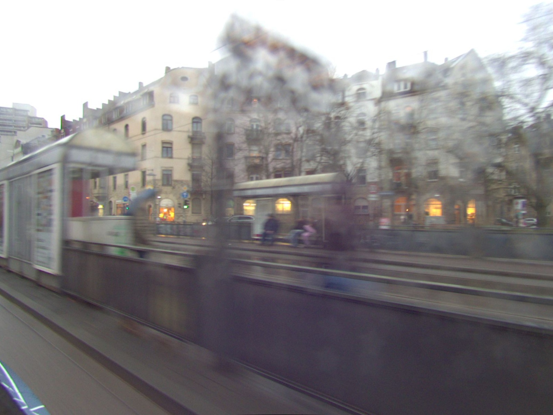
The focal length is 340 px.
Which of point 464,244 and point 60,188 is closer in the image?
point 60,188

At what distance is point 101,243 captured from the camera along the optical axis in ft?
15.8

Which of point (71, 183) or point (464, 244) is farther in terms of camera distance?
point (464, 244)

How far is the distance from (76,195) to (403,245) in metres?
9.75

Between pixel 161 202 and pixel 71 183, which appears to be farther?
pixel 161 202

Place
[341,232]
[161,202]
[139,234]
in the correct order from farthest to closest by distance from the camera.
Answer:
[161,202]
[139,234]
[341,232]

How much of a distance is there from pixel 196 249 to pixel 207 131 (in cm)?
1326

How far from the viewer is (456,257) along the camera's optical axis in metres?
10.6

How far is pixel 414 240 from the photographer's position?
1142cm

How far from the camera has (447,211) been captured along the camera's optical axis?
37954mm

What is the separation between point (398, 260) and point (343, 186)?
8194 millimetres

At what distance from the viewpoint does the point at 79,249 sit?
215 inches

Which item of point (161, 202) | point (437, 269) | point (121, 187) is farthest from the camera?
point (121, 187)

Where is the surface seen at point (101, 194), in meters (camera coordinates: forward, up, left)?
(6.49, 0.23, 3.26)

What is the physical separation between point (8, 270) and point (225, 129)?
849cm

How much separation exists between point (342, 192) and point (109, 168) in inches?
262

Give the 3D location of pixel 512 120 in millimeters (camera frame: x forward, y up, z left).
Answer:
(20170, 5009, -13974)

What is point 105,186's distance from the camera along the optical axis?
21.4 feet

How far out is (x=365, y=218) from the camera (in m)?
2.51

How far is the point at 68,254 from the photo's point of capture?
18.5 feet

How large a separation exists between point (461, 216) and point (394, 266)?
33.9 metres

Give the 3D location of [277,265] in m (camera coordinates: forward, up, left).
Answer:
(14.83, -2.43, -0.03)

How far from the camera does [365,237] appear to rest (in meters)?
2.50
